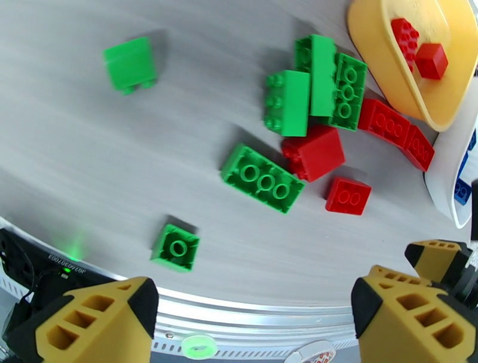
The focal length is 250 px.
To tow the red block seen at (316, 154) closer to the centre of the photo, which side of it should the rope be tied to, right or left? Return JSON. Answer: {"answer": "left"}
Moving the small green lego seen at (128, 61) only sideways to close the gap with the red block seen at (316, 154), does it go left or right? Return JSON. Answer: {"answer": "right"}
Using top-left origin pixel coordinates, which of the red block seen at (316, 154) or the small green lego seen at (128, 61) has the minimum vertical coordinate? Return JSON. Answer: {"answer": "the small green lego"}
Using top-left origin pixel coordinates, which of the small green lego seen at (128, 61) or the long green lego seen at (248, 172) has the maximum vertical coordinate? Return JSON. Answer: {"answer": "the long green lego"}
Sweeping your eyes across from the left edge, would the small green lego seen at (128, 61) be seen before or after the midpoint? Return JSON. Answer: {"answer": "before"}
